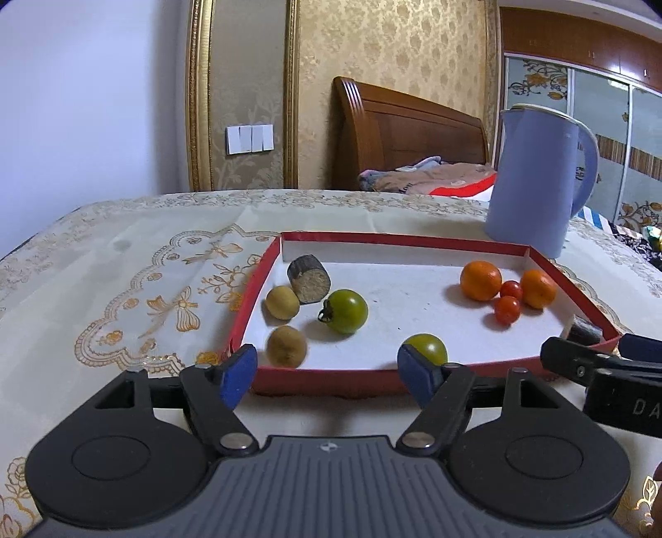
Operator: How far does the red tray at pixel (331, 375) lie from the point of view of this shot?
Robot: Maybe 16.8 centimeters.
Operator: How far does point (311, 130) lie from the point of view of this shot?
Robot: Maybe 113.8 centimeters.
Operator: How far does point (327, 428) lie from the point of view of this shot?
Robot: Maybe 16.6 centimeters.
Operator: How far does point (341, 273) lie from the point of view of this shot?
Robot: Maybe 32.5 centimeters.
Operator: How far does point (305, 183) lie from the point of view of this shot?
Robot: Maybe 120.4 centimeters.
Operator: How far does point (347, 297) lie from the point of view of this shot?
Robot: Maybe 23.1 centimeters.
